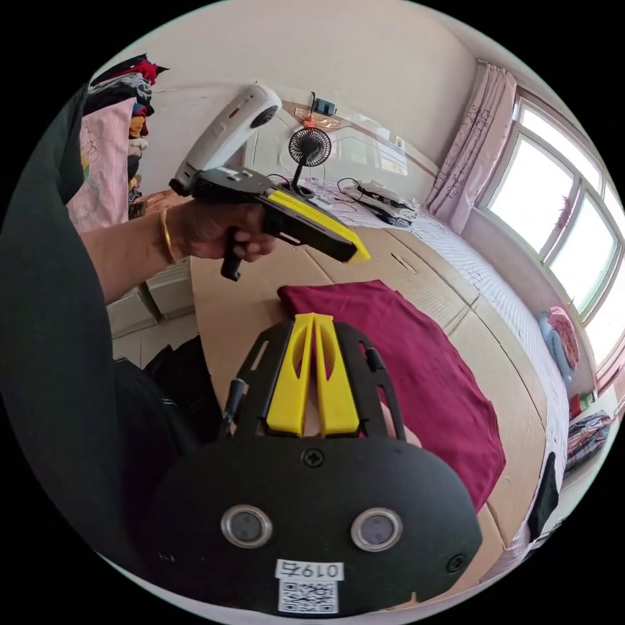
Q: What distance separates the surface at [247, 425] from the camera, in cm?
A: 5.9 cm
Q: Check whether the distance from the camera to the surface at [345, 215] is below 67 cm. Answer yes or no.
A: no
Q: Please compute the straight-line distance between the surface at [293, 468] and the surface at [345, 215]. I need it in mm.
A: 1230 mm
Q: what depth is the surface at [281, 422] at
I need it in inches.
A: 2.4 in
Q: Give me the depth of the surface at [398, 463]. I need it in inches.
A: 1.6 in
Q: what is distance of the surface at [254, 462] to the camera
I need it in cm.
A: 4.3 cm
